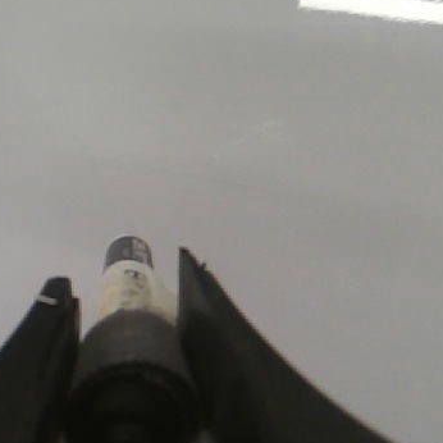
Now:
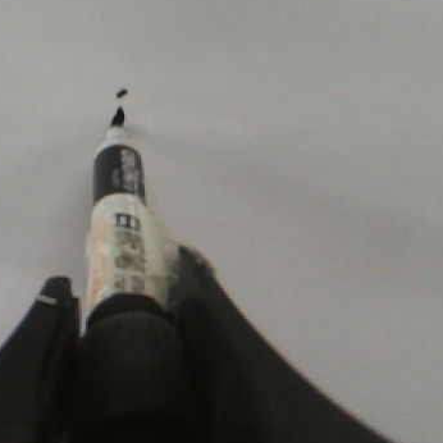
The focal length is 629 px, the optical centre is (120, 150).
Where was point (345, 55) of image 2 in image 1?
[271, 50]
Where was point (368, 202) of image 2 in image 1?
[293, 155]
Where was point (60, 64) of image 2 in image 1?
[77, 63]
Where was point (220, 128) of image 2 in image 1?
[189, 105]
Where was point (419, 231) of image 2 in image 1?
[329, 173]
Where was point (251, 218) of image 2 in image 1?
[213, 170]
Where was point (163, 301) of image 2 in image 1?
on the gripper
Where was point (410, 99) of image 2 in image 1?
[317, 79]
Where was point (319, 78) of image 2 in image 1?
[255, 67]
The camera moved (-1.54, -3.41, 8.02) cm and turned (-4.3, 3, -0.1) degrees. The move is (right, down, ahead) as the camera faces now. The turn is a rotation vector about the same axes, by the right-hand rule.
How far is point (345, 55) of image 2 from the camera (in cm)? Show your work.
Match in image 1: (271, 50)
Lens distortion: small
Without the rotation = (271, 50) rotated by (4.3, -3, 0.1) degrees = (239, 3)
Disparity in x = 239 − 345 = -106 px
Pixels from centre = 239 − 120 = 119 px
Depth = (focal length × move right − pixels from centre × move ahead) ÷ disparity = (629 × (-1.54) − 119 × 8.02) ÷ (-106) = (-968.66 − 954.38) ÷ (-106) = -1923.04 ÷ (-106) = 18.1 cm
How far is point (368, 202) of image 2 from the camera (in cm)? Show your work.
Match in image 1: (293, 155)
Lens distortion: small
Without the rotation = (293, 155) rotated by (4.3, -3, 0.1) degrees = (258, 108)
Disparity in x = 258 − 368 = -110 px
Pixels from centre = 258 − 120 = 138 px
Depth = (focal length × move right − pixels from centre × move ahead) ÷ disparity = (629 × (-1.54) − 138 × 8.02) ÷ (-110) = (-968.66 − 1106.76) ÷ (-110) = -2075.42 ÷ (-110) = 18.9 cm
